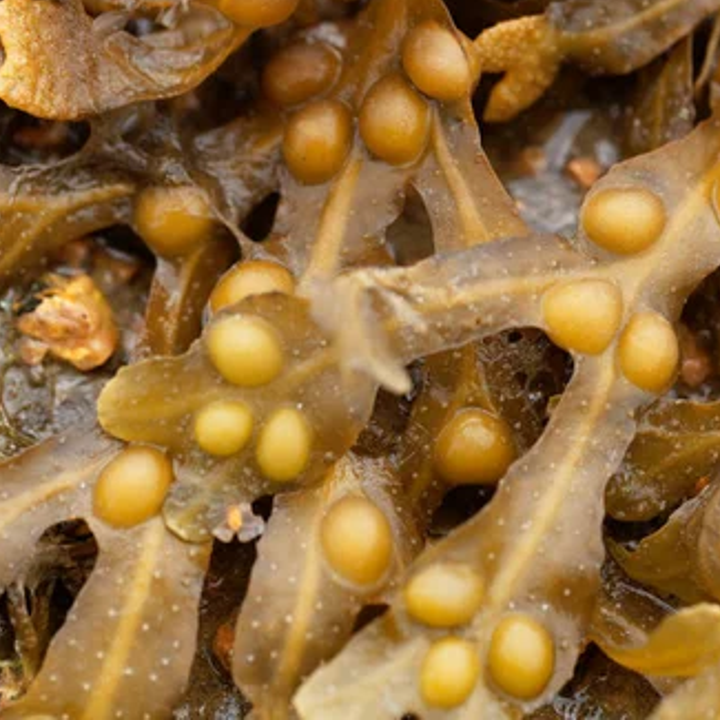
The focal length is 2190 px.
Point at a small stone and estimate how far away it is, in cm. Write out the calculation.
Pixel: (69, 324)
Edges: (18, 317), (116, 335)
Apparent size = √((116 − 18)² + (335 − 317)²) = 100 px
True size ≈ 1.5 cm
Depth = focal length × true size / apparent size = 2190 × 1.5 / 100 = 32.9 cm
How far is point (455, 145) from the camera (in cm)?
32.4
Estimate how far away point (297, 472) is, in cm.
30.2
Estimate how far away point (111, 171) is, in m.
0.331
